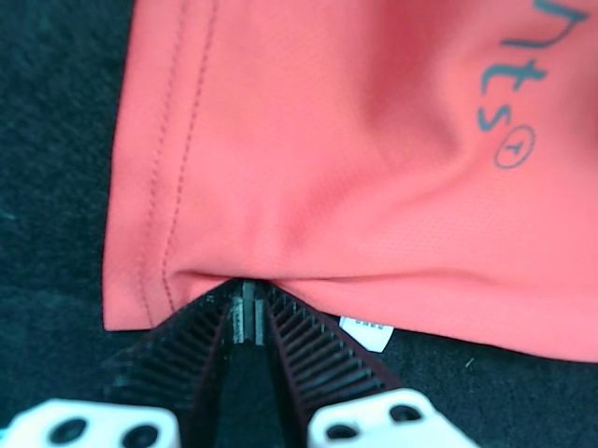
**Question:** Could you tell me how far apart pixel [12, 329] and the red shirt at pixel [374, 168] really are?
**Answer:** 0.121 m

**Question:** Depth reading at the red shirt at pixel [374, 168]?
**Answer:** 0.122 m

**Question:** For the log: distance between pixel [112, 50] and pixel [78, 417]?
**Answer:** 0.094 m

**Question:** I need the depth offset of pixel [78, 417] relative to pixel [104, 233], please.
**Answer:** -0.054 m

